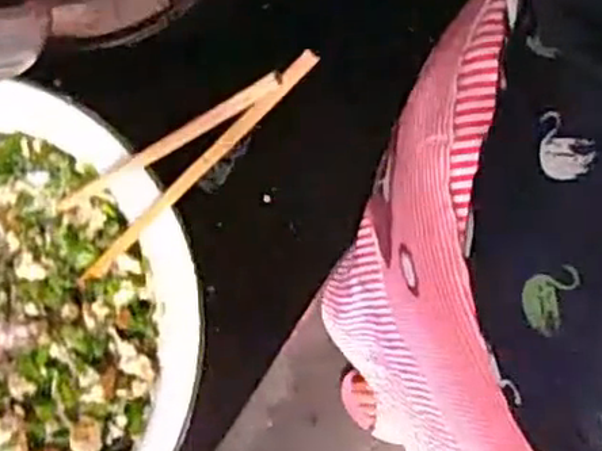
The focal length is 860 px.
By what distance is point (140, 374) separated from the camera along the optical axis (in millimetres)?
473

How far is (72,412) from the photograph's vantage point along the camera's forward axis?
0.466 meters

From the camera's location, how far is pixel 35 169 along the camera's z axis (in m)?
0.484

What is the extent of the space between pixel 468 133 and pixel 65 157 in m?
0.240

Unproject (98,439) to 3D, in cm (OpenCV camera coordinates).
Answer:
(-11.0, 11.6, 46.4)

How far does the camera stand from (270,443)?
128.1cm

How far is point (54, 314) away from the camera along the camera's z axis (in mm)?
478

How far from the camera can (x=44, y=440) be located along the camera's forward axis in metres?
0.459

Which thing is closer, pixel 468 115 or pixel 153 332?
pixel 468 115

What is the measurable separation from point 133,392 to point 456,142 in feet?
0.750

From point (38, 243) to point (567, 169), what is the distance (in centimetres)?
33.5

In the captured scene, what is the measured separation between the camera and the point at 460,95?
36.9 centimetres

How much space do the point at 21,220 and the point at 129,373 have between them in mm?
108

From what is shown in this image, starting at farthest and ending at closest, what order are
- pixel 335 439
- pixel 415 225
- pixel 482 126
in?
1. pixel 335 439
2. pixel 415 225
3. pixel 482 126

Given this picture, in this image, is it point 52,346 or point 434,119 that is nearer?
point 434,119

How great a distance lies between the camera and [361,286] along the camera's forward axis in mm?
579

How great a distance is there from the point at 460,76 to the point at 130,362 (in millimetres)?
237

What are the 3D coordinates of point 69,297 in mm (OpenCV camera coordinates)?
(-130, 40, 482)

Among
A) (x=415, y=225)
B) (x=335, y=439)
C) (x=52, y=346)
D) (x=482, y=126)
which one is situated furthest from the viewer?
(x=335, y=439)

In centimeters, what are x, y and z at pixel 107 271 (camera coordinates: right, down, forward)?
(-10.8, 2.6, 48.2)

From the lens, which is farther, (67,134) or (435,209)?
(67,134)

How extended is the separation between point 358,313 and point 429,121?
25.0 cm

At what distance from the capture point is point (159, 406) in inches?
17.62
